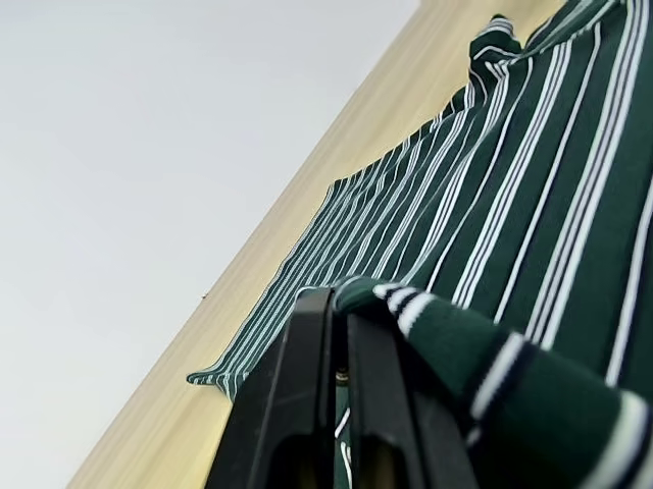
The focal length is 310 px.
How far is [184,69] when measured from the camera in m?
0.585

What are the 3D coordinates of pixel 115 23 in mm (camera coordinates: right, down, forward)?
(-377, -418, 530)

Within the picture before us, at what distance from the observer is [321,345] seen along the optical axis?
0.213 ft

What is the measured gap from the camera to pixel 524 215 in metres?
0.136

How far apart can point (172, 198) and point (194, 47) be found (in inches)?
11.27

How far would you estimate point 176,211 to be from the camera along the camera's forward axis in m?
0.632

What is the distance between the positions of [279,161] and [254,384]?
693 millimetres

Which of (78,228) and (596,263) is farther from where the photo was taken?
(78,228)

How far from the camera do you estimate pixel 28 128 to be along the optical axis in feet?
1.671

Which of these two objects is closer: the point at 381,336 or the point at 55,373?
the point at 381,336

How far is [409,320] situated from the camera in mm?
66

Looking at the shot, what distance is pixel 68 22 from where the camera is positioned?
0.503 meters

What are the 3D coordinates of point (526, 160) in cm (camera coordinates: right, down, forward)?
(9.7, -5.2, 15.4)

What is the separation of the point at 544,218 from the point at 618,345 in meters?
0.057

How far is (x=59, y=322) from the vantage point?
57.4 cm

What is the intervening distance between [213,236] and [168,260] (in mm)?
100

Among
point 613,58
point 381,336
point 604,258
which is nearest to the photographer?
point 381,336

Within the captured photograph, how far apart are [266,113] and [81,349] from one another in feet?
1.977

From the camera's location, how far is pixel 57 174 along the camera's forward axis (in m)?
0.539

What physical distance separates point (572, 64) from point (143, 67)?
660 millimetres

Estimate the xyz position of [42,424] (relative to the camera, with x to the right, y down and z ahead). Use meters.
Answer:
(-0.552, 0.305, 0.576)

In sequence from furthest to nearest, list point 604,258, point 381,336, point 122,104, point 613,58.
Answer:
point 122,104 → point 613,58 → point 604,258 → point 381,336

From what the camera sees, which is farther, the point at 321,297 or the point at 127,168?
the point at 127,168
